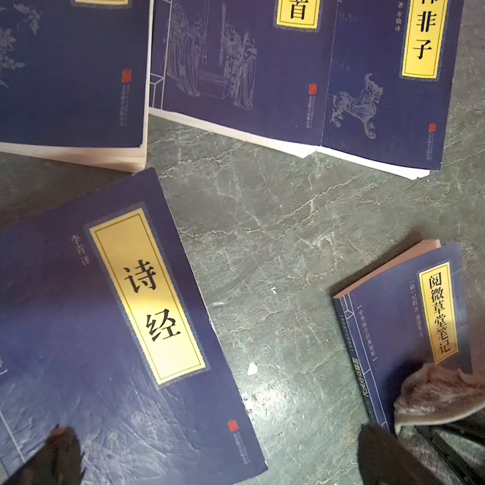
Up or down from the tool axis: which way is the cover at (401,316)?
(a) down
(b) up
(a)
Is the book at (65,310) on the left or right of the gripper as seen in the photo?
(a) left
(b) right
(a)
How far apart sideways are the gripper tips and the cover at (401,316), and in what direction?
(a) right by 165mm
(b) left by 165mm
(a)
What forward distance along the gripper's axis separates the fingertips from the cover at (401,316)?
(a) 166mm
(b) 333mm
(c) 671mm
(a)
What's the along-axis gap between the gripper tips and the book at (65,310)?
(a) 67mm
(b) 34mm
(a)
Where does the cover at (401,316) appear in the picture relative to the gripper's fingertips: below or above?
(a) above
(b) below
(a)
